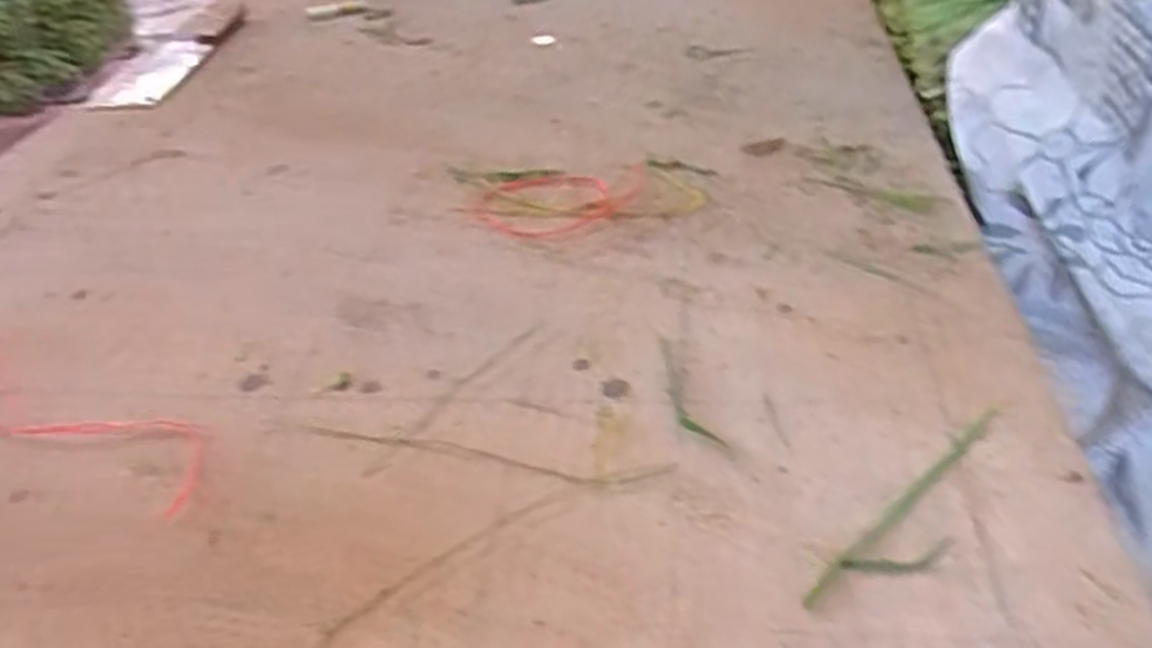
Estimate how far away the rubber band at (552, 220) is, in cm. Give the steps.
Edge pixels: (467, 211), (634, 201)
Real size ≈ 13.9 cm
Size in the image = √((634 - 467)² + (211 - 201)²) = 167 px
Focal length ≈ 870 px
Distance = focal length · real size / size in the image = 870 · 13.9 / 167 = 72.4 cm
